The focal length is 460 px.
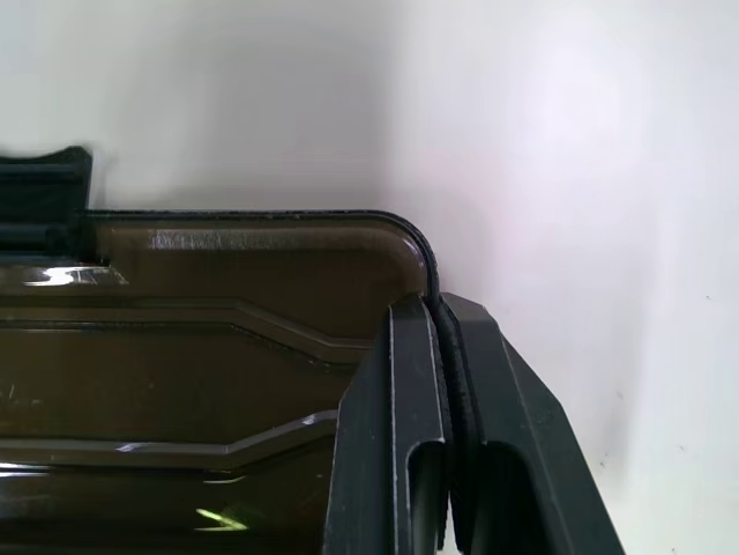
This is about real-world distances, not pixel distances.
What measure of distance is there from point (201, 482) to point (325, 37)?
0.363 ft

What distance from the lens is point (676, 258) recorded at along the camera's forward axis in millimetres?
106

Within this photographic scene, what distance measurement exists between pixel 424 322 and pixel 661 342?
0.221 feet

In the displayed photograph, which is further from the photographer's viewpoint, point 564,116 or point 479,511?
point 564,116

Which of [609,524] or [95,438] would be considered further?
[95,438]

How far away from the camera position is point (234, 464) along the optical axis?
3.95 inches

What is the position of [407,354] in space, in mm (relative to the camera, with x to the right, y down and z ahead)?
(7, 12, 69)

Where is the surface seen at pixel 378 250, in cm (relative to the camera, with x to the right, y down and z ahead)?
(0.3, -0.6, 10.0)

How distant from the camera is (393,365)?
6.7 cm

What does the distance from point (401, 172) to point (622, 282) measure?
0.059 metres

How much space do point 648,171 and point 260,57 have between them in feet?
0.326

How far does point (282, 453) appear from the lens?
0.100 m

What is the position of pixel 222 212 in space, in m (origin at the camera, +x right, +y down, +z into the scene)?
(-0.034, -0.016, 0.110)

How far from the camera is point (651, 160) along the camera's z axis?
10.8 centimetres

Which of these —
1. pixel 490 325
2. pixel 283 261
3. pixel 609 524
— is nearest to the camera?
pixel 609 524

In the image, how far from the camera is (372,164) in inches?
4.33

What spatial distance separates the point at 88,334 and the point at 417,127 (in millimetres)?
92

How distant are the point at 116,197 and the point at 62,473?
0.068 meters

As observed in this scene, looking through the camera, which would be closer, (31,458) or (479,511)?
(479,511)

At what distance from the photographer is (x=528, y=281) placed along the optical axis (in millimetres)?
108

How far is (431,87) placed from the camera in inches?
4.41

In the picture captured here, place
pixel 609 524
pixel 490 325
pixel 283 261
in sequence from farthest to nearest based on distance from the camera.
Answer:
pixel 283 261, pixel 490 325, pixel 609 524

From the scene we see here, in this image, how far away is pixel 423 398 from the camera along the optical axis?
62mm
